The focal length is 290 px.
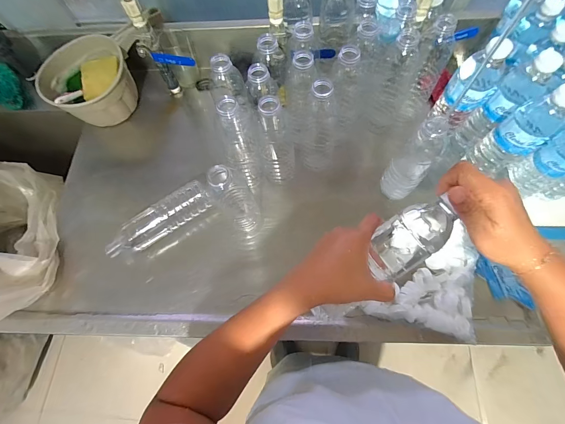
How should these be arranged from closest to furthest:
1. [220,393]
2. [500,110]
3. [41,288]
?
[220,393] → [500,110] → [41,288]

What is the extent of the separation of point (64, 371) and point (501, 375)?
6.125ft

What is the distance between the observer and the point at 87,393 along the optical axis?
1319 mm

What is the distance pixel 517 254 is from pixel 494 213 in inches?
1.86

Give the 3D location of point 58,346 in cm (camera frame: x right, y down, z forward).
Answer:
(-101.6, 60.7, 131.3)

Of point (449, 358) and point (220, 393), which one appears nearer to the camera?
point (220, 393)

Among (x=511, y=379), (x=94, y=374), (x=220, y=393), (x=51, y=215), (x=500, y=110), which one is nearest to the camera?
(x=220, y=393)

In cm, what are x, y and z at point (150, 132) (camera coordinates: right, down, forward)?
(-31.3, -18.9, 69.0)

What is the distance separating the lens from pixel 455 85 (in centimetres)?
47.7

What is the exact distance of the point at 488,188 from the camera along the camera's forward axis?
0.28 meters

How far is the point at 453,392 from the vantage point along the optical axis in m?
1.20

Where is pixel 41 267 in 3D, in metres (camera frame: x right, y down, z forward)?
(-0.425, 0.098, 0.513)

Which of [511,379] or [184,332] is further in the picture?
[511,379]

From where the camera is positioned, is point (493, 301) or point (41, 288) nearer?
point (493, 301)

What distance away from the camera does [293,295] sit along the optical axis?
0.30 meters

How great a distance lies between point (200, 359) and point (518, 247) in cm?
34.6

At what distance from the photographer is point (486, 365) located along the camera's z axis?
121.3 centimetres

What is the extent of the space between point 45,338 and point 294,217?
1.38 metres

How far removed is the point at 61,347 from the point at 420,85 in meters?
1.70

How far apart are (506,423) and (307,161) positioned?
4.588 ft

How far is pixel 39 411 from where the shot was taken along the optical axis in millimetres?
1249

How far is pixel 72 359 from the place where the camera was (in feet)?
4.21

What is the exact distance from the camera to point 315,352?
4.121 feet
